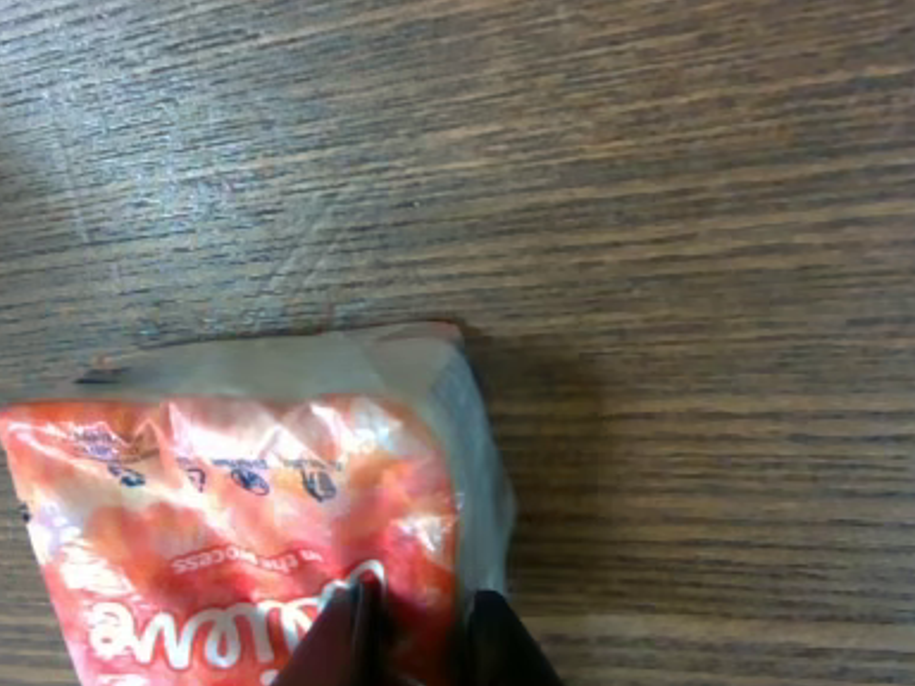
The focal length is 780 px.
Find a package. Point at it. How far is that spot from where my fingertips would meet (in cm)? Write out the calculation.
Where the fingertips would meet: at (416, 627), depth ≈ 9.5 cm
Package: at (249, 472), depth ≈ 9.0 cm
Ahead = object depth − fingertip depth = 9.0 − 9.5 = -0.5 cm
Right of the fingertips ≈ -1.9 cm
Down from the fingertips ≈ -2.0 cm
Distance = √(ahead² + right² + down²) = √((-0.5)² + (-1.9)² + (-2.0)²) = 2.8 cm
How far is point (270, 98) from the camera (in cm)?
9.6
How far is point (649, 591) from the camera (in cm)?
9.7
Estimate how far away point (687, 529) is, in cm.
9.4
